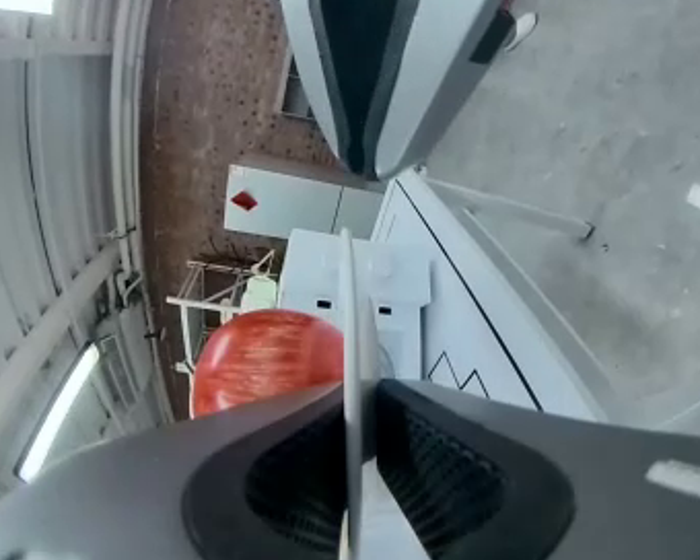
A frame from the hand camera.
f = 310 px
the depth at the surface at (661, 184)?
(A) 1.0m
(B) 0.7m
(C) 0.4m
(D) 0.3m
(B) 0.7m
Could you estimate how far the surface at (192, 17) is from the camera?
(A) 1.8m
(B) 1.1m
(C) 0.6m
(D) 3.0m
(A) 1.8m
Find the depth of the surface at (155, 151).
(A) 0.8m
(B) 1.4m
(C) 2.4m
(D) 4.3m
(C) 2.4m
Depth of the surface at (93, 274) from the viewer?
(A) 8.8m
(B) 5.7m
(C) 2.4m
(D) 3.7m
(C) 2.4m
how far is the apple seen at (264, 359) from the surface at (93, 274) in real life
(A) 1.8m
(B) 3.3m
(B) 3.3m
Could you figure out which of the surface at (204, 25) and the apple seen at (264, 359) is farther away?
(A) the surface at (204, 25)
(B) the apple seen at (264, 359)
(A) the surface at (204, 25)
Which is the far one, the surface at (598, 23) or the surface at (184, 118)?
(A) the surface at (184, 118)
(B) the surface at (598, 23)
(A) the surface at (184, 118)
